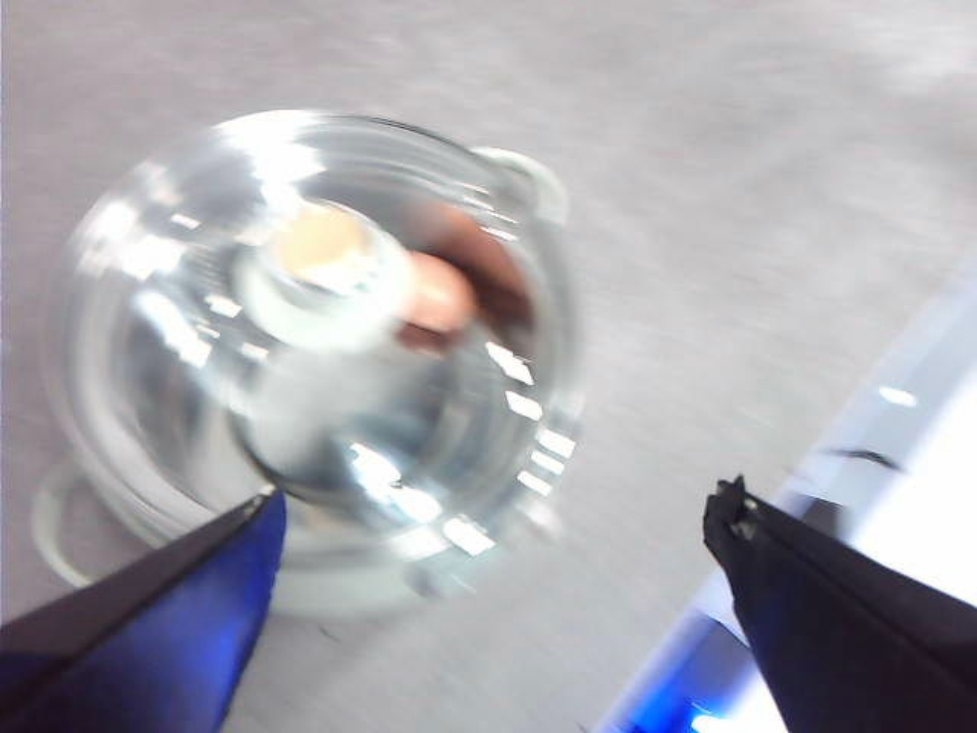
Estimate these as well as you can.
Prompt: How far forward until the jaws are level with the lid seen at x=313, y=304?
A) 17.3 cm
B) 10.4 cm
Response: A)

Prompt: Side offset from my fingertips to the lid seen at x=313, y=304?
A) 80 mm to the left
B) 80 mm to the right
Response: A)

